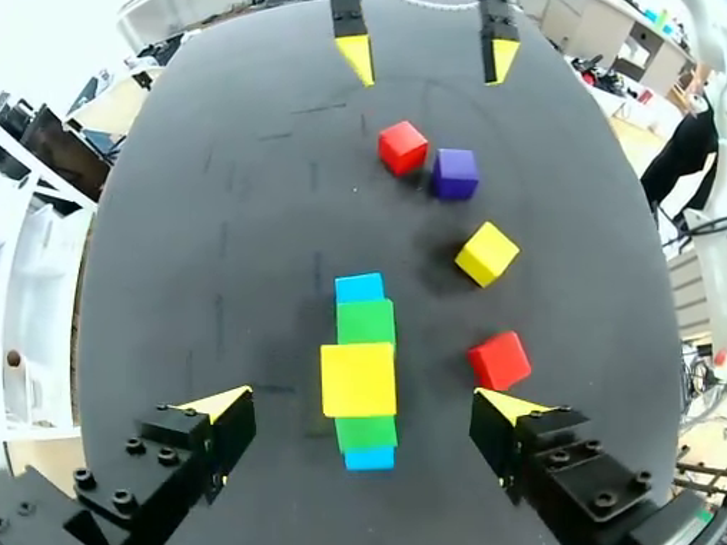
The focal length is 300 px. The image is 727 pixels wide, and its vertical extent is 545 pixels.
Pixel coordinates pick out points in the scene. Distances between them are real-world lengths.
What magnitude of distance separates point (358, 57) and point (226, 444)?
0.213m

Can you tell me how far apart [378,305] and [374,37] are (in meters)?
0.389

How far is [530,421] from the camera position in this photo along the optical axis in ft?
0.220

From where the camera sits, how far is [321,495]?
0.178 meters

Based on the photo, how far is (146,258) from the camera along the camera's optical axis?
245 millimetres

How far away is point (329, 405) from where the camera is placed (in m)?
0.117

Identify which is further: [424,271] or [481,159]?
[481,159]

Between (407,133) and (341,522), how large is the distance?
1.034 feet

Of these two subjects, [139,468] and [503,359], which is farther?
[503,359]

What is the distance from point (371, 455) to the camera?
16.1 cm

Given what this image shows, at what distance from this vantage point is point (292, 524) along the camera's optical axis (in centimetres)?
17.0

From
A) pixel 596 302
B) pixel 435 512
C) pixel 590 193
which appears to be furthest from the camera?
pixel 590 193

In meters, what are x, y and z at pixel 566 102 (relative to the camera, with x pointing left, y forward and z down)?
(-0.265, 0.283, -0.227)

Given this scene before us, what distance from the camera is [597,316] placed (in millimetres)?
204

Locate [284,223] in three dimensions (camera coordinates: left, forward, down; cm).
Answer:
(6.6, 24.4, -4.1)

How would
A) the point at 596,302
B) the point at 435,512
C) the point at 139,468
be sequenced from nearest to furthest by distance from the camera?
the point at 139,468 < the point at 435,512 < the point at 596,302

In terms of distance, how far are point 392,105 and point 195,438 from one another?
0.319 meters

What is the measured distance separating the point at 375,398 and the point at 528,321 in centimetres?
15.5

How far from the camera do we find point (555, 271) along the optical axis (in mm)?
219

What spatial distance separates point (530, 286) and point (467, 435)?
4.95 inches

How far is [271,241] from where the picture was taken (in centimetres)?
24.1

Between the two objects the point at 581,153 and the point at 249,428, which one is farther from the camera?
the point at 581,153

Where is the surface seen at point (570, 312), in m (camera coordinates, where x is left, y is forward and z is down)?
(-0.173, 0.208, 0.032)
